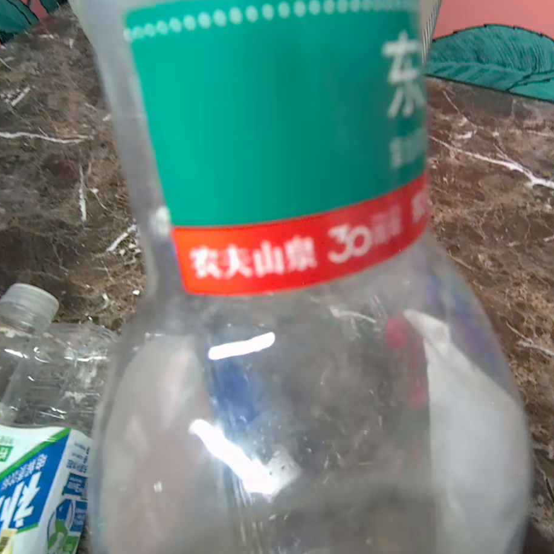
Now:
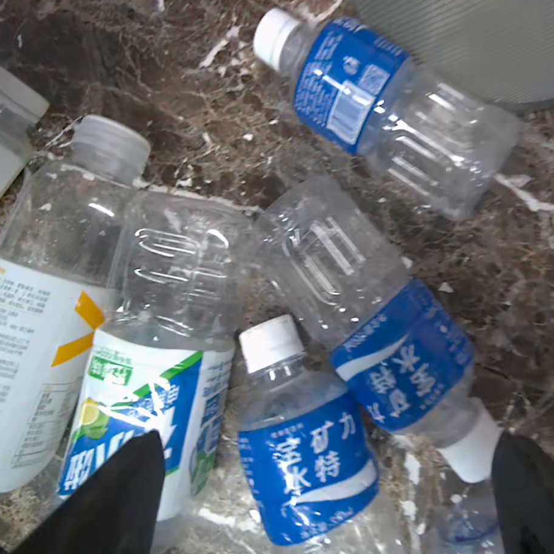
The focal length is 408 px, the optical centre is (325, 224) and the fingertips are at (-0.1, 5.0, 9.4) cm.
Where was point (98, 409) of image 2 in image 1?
out of view
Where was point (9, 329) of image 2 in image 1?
out of view
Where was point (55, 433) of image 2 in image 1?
out of view
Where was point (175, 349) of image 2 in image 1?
[49, 427]
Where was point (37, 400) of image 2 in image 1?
out of view
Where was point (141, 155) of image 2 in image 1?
[52, 309]
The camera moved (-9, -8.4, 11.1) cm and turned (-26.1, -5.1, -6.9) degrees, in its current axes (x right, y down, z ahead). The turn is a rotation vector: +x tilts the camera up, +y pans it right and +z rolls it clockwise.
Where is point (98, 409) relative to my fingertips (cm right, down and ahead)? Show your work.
Match in image 1: out of view, so can't triangulate
Estimated depth ~ 19.0 cm
Right of the camera ~ -10.6 cm
Down from the camera ~ 8.1 cm
Offset = (right, down, depth) - fingertips = (-10.6, 8.1, 19.0) - (-0.1, 5.0, 9.4) = (-10.5, 3.1, 9.6) cm
If I closed now, would that point be between the fingertips? no
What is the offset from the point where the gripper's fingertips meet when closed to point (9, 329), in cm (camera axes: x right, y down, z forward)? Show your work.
Match in image 1: out of view, so can't triangulate
Estimated depth ~ 19.6 cm
Right of the camera ~ -15.2 cm
Down from the camera ~ 4.7 cm
Offset = (right, down, depth) - fingertips = (-15.2, 4.7, 19.6) - (-0.1, 5.0, 9.4) = (-15.1, -0.3, 10.2) cm
If I closed now, would that point be between the fingertips? no
